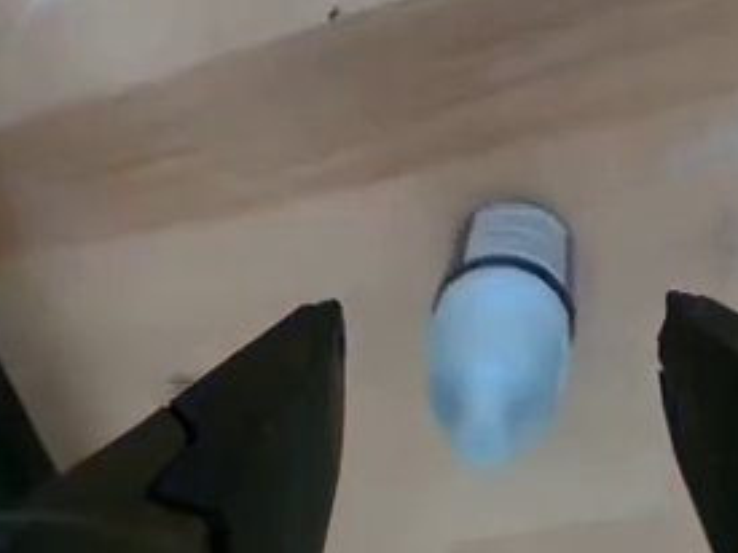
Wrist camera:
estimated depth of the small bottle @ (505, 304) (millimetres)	109
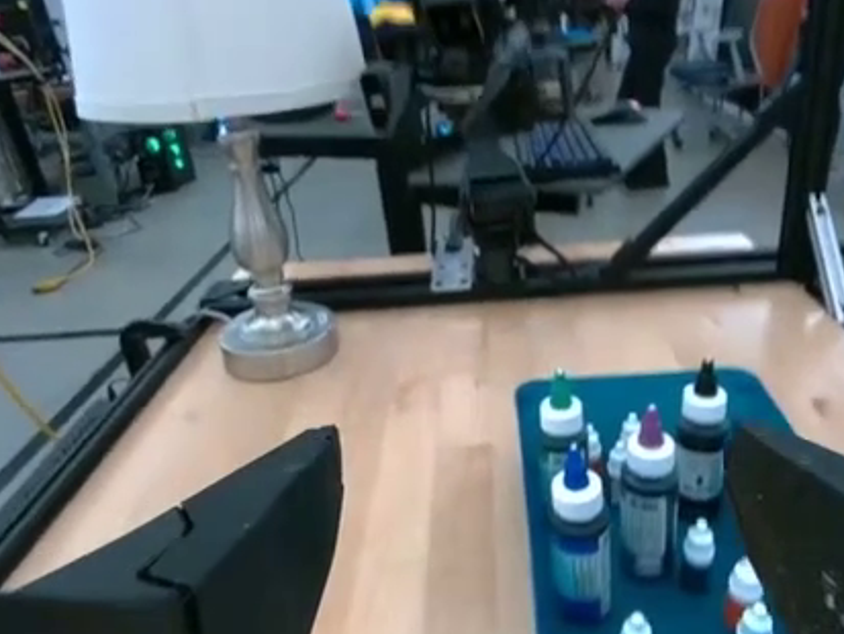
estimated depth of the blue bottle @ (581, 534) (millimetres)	355
